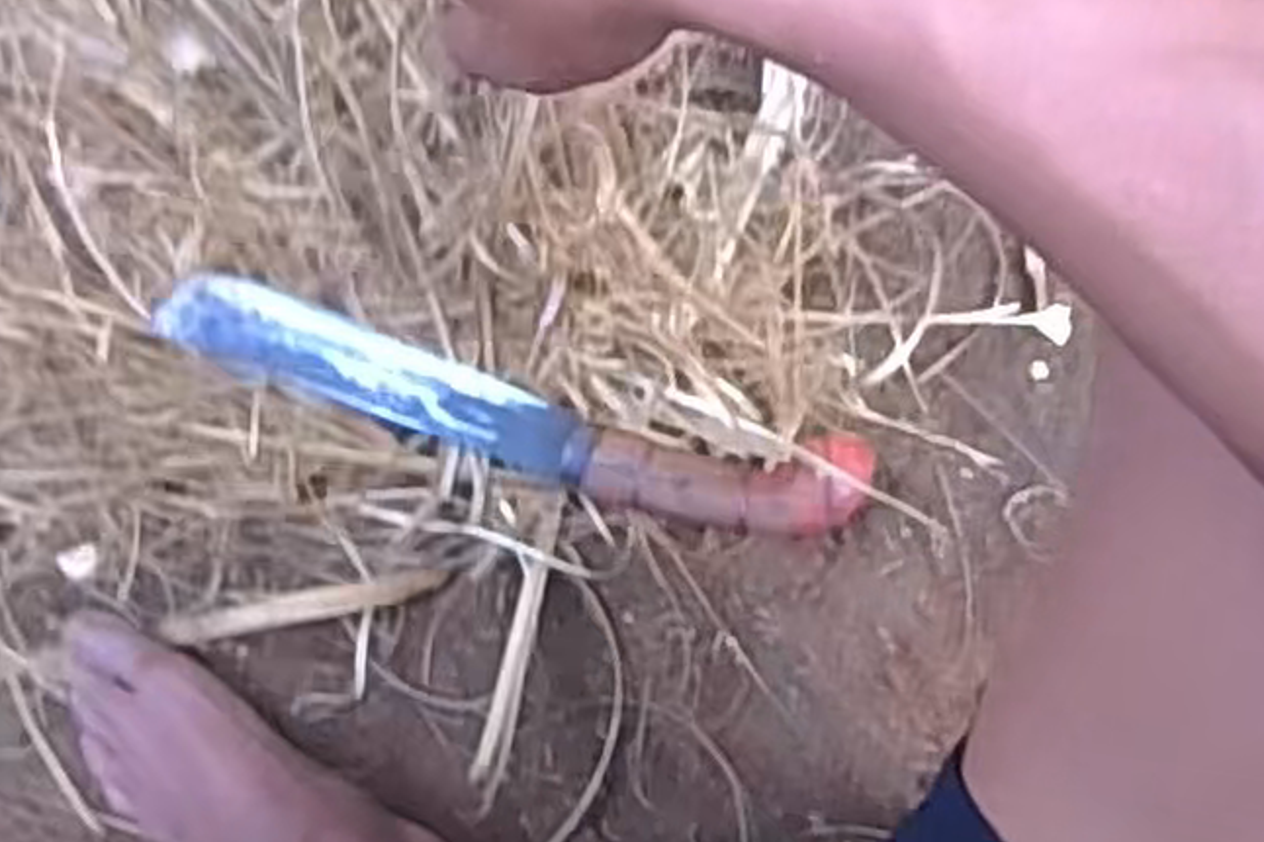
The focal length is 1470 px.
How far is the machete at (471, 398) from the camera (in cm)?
70.3
